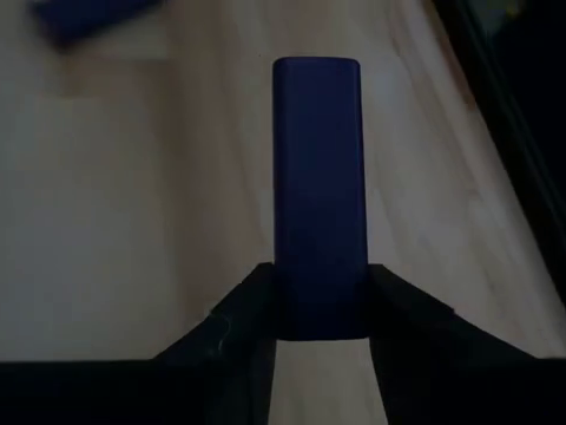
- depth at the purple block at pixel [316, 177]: 0.099 m
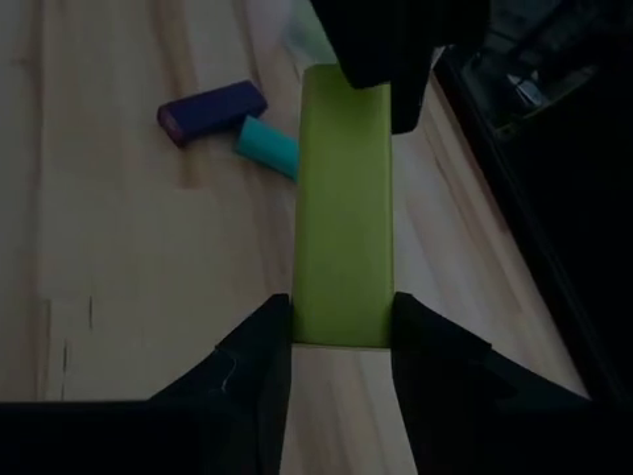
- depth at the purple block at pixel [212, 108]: 0.267 m
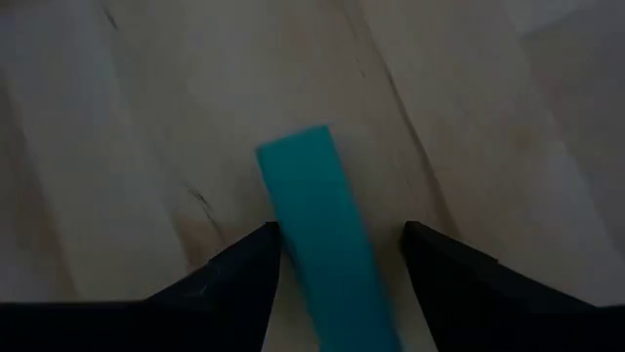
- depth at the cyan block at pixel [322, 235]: 0.094 m
